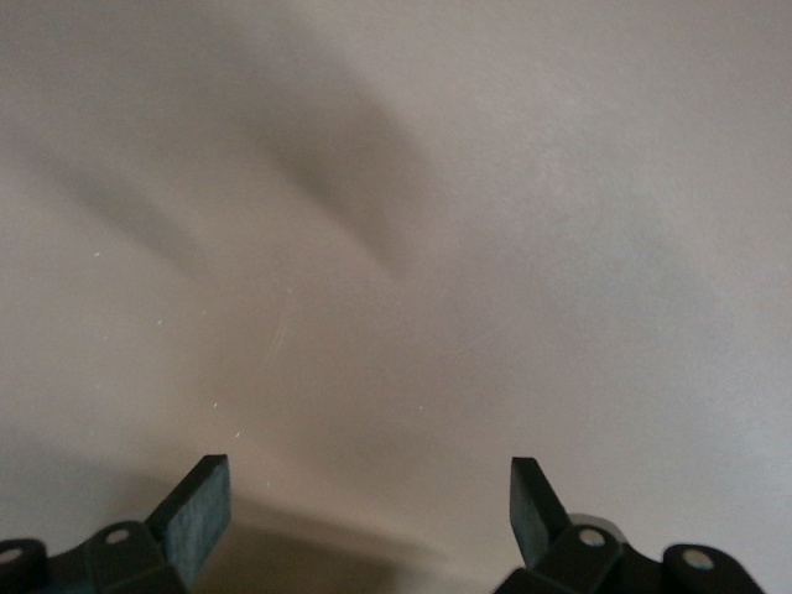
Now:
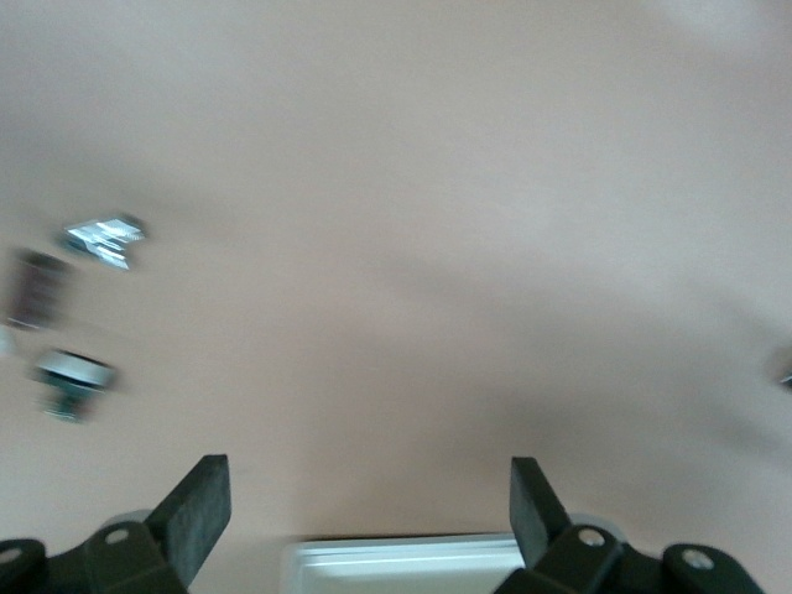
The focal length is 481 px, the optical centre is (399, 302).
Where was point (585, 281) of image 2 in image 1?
[622, 419]
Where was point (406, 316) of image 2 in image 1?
[306, 385]
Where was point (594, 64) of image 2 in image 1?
out of view
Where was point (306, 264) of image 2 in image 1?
[131, 250]
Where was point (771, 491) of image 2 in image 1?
out of view
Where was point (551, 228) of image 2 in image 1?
[611, 330]
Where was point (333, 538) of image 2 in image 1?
out of view
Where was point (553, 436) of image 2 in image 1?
[477, 573]
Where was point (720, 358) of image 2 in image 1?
[748, 553]
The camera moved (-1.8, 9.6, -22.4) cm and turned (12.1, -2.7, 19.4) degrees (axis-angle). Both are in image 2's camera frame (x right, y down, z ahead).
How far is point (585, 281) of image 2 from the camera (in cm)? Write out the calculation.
Match in image 1: (622, 419)
Lens distortion: small
Without the rotation = (622, 419) rotated by (-12.1, 2.7, -19.4) degrees = (711, 441)
Shift in y = 441 - 281 = 160 px
Pixels from centre = 441 - 302 = 139 px
Depth = (focal length × move down - pixels from centre × move ahead) / shift = (481 × 9.6 - 139 × (-22.4)) / 160 = (4617.6 - (-3113.6)) / 160 = 7731.2 / 160 = 48.3 cm
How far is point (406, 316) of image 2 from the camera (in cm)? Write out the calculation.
Match in image 1: (306, 385)
Lens distortion: small
Without the rotation = (306, 385) rotated by (-12.1, 2.7, -19.4) degrees = (376, 517)
Shift in y = 517 - 316 = 201 px
Pixels from centre = 517 - 302 = 215 px
Depth = (focal length × move down - pixels from centre × move ahead) / shift = (481 × 9.6 - 215 × (-22.4)) / 201 = (4617.6 - (-4816)) / 201 = 9433.6 / 201 = 46.9 cm
